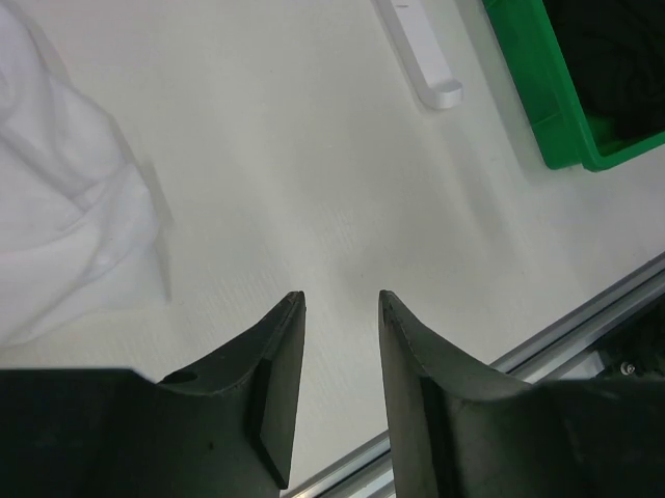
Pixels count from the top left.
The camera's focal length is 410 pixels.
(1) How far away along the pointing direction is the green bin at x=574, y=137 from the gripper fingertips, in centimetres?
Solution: 22.8 cm.
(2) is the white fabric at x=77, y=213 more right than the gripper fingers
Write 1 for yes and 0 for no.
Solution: 0
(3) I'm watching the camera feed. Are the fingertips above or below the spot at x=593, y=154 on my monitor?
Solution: Below.
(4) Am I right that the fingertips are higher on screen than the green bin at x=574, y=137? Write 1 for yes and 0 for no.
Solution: 0.
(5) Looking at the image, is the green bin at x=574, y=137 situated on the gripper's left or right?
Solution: Right.
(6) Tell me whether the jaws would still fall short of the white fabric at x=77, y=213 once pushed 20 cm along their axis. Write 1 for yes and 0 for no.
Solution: 0
